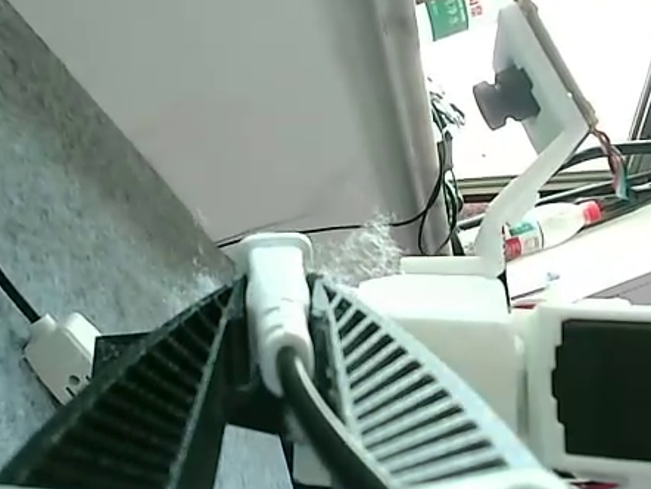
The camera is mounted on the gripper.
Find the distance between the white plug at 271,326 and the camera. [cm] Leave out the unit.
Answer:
11.4
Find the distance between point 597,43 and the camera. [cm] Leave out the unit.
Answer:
159.4
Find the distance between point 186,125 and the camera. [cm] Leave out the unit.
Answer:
58.7
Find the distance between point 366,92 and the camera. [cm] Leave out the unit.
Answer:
61.7
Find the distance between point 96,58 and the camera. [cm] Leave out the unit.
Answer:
50.0
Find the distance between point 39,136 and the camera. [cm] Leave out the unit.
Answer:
37.5
